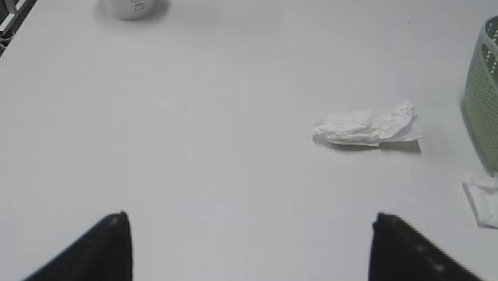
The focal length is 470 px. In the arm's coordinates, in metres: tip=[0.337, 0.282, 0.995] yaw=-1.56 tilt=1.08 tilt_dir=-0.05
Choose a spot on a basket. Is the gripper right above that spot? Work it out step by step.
Basket: at (496, 98)
Spot straight below the gripper: below the picture
Gap right in the picture ≈ 0.235 m
Gap up in the picture ≈ 0.236 m
Picture right, in the arm's axes = (cos(yaw), sin(yaw)) = (cos(-1.56), sin(-1.56)) = (0.011, -1.000)
Picture up, in the arm's axes = (-sin(yaw), cos(yaw)) = (1.000, 0.011)
Move = gap right * picture right + gap up * picture up = 0.235 * (0.011, -1.000) + 0.236 * (1.000, 0.011) = (0.239, -0.232) m
Goal = tip + move = (0.337, 0.282) + (0.239, -0.232) = (0.576, 0.050) m
Length of the move = sqrt(0.239^2 + (-0.232)^2) = 0.333 m
Lined up (within 0.02 m)? 0.333 >= 0.02, so no
